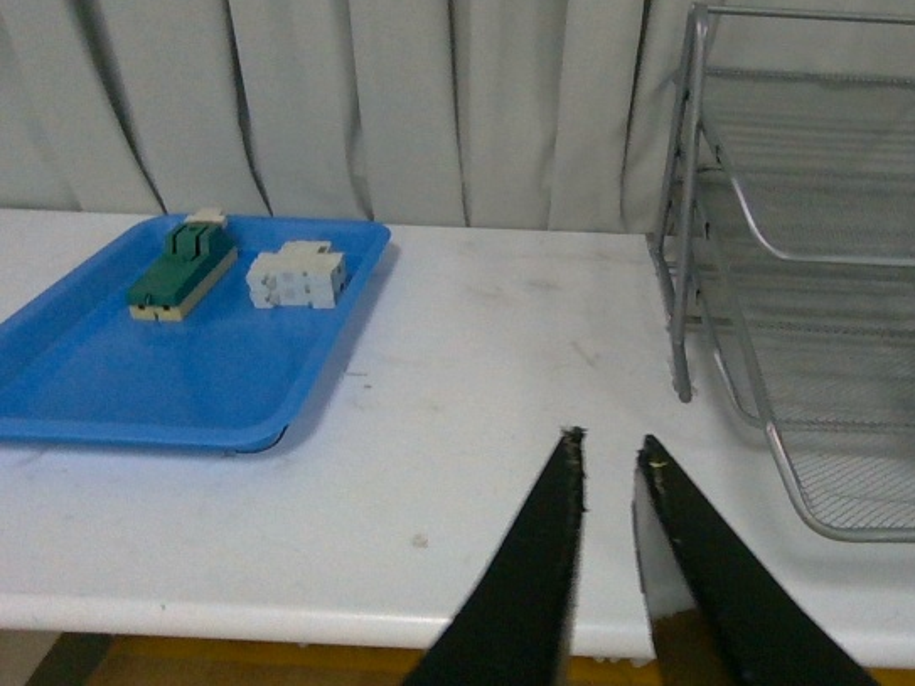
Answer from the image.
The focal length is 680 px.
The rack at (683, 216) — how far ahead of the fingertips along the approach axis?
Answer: About 401 mm, forward only.
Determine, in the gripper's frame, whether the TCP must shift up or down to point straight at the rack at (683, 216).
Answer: Move the gripper down.
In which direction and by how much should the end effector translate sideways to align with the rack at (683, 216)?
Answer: Just about 103 mm right.
